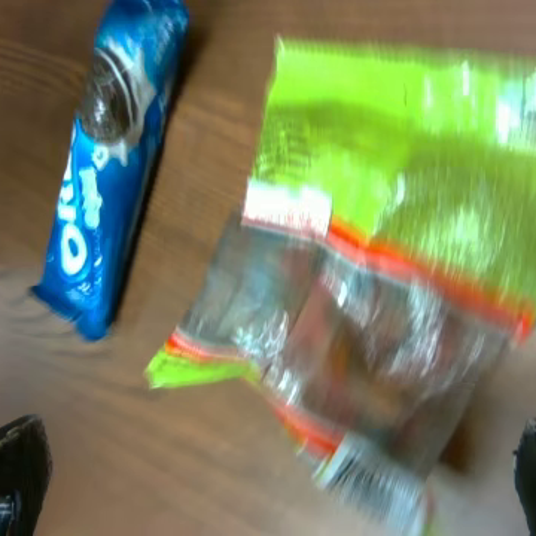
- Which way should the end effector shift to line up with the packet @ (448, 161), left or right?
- Pretty sure it's right.
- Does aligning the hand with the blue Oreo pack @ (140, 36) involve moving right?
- No.
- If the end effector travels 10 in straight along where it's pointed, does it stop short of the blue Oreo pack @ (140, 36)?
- No.
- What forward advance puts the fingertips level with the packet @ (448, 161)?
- Estimated 0.117 m.
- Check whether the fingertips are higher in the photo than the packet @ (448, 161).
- No.
